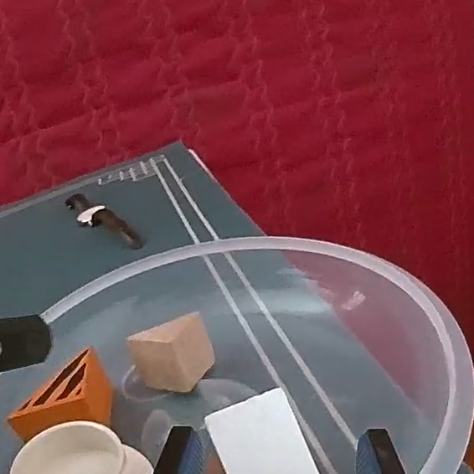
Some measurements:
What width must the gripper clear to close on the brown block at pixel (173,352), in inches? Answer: approximately 1.5 inches
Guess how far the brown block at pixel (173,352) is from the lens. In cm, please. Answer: approximately 22.9 centimetres
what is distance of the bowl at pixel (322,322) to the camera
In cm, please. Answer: approximately 27.5 centimetres
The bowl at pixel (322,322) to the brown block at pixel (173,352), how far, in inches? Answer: approximately 3.3 inches
